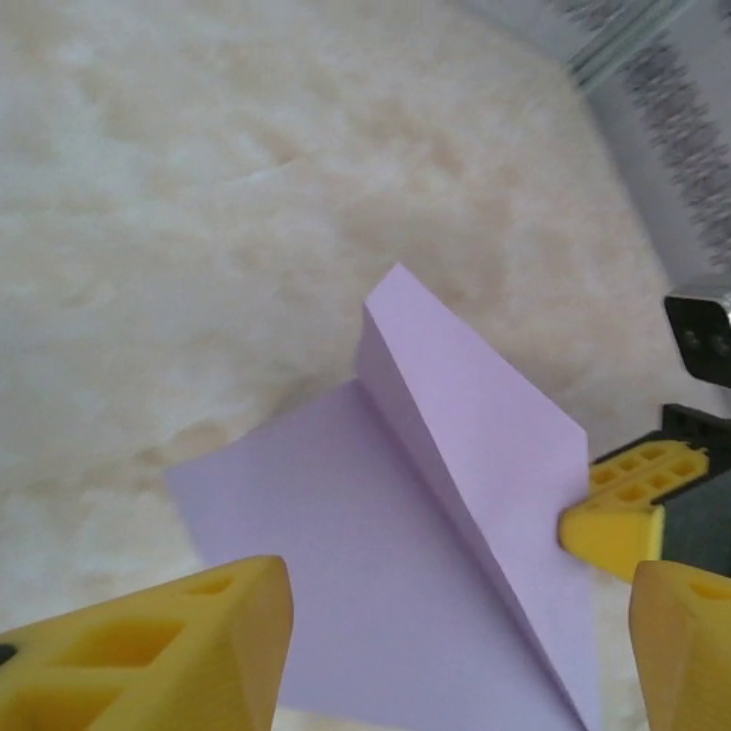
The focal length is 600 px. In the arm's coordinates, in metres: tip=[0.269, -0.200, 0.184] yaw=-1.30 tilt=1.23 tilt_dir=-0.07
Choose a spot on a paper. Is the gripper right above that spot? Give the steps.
Paper: pixel (360, 564)
Going straight down, the gripper lands at: (102, 698)
Error right in the image ~ 0.086 m
Error up in the image ~ 0.062 m
Image right, in the arm's axes = (cos(yaw), sin(yaw)) = (cos(-1.30), sin(-1.30)) = (0.267, -0.964)
Image up, in the arm's axes = (-sin(yaw), cos(yaw)) = (0.964, 0.267)
Move = error right * image right + error up * image up = 0.086 * (0.267, -0.964) + 0.062 * (0.964, 0.267) = (0.083, -0.066) m
Goal = tip + move = (0.269, -0.200) + (0.083, -0.066) = (0.352, -0.266) m
Length of the move = sqrt(0.083**2 + (-0.066)**2) = 0.106 m
Lined up (within 0.02 m)? 0.106 >= 0.02, so no
